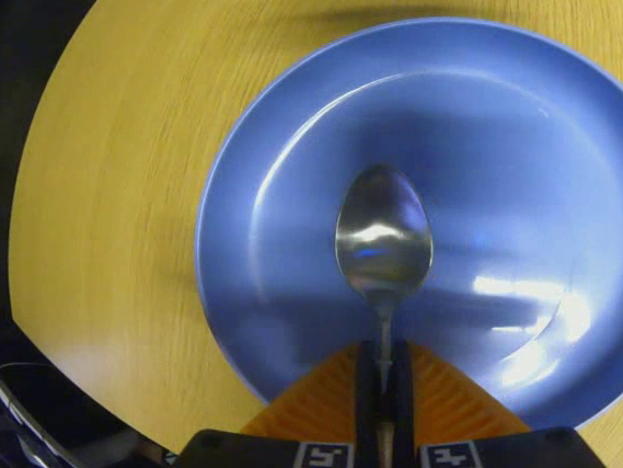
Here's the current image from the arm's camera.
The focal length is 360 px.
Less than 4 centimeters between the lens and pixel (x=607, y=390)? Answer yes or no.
no
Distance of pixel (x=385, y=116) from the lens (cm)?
From where the picture was taken, pixel (x=385, y=116) is about 14.9 centimeters away.
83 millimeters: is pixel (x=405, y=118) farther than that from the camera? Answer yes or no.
yes
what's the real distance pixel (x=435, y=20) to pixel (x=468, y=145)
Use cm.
distance from pixel (x=435, y=20) to pixel (x=468, y=145) is roughly 6.4 centimeters
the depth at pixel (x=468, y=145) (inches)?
Along the camera's viewing axis, pixel (x=468, y=145) is 5.4 inches out.
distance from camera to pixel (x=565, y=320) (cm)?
The distance between the lens and pixel (x=565, y=320) is 11.8 centimeters.
